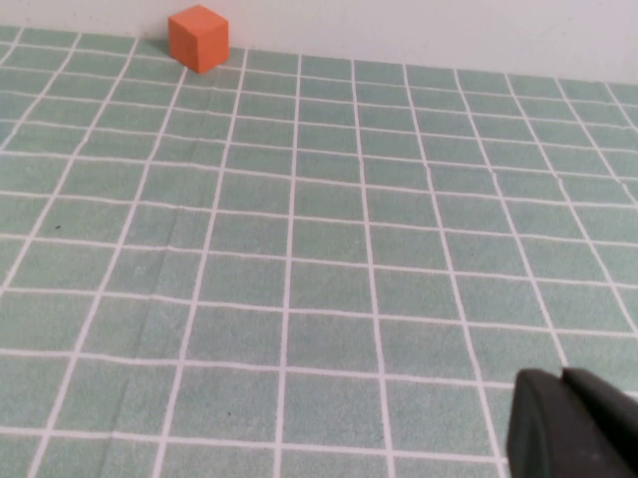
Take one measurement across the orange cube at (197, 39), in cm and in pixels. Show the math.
True size ≈ 5.3 cm
Edges: (167, 39), (228, 39)
Size in the image = 228 - 167 = 61 px
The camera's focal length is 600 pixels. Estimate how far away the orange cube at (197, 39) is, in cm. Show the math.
Depth = focal length * true size / size in the image = 600 * 5.3 / 61 = 52.1 cm
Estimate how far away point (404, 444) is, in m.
0.281
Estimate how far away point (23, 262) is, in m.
0.337
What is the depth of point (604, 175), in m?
0.486
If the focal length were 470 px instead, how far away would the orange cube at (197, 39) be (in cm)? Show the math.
Depth = focal length * true size / size in the image = 470 * 5.3 / 61 = 40.8 cm
